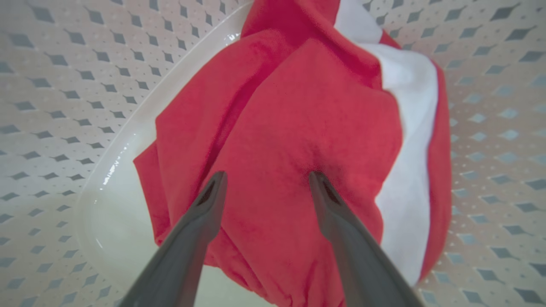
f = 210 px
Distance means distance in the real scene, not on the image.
Input: How far apart, point to point, are pixel (91, 24) and pixel (462, 95)?
Output: As the crow flies, pixel (91, 24) to pixel (462, 95) is 210mm.
Input: How far apart, point to point, are pixel (451, 76) and pixel (442, 34)?
Output: As the crow flies, pixel (451, 76) to pixel (442, 34) is 25mm.
Input: How far apart, point to point, are pixel (400, 13) and pixel (502, 149)?
Output: As the crow flies, pixel (400, 13) to pixel (502, 149) is 91mm.
Input: Is distance camera to pixel (442, 34) smaller than 200mm?
Output: Yes
Input: Let me know the depth of pixel (492, 63).
Output: In camera coordinates, pixel (492, 63) has a depth of 96mm.
Input: Along the viewing direction, how far away is pixel (91, 24)?
Output: Relative to the camera, pixel (91, 24) sits at a depth of 103mm.
